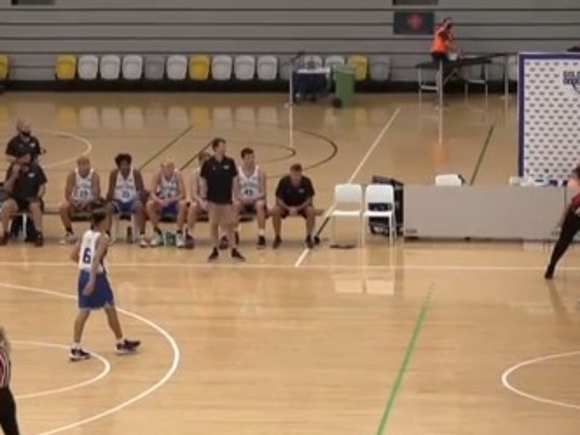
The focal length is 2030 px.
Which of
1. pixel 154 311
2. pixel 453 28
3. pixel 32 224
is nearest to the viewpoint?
pixel 154 311

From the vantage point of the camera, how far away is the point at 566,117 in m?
29.8

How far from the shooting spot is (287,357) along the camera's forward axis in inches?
882

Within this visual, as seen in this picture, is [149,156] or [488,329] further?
[149,156]

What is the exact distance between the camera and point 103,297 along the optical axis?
864 inches

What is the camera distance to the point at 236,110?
141 feet

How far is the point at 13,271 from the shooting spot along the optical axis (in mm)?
27166

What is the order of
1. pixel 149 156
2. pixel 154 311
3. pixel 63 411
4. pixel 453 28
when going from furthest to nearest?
1. pixel 453 28
2. pixel 149 156
3. pixel 154 311
4. pixel 63 411

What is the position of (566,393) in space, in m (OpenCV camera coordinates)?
(2.84, 1.81, 20.77)

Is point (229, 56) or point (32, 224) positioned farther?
point (229, 56)

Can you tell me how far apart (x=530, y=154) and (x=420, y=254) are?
2.80 meters

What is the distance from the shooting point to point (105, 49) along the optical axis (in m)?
46.9

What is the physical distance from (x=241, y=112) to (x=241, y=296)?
17.6m

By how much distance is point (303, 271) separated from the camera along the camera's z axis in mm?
26994

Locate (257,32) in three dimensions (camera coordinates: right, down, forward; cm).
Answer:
(-73, -421, 4617)

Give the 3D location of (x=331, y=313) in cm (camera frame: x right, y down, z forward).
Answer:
(50, 117, 2458)

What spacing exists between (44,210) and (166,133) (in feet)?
31.5

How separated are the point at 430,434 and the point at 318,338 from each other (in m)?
4.05

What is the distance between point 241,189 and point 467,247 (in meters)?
3.29

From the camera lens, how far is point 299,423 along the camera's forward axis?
1973 centimetres

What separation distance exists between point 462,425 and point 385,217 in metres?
9.63

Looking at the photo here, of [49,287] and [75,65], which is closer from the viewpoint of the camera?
[49,287]

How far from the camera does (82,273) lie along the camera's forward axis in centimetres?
2187
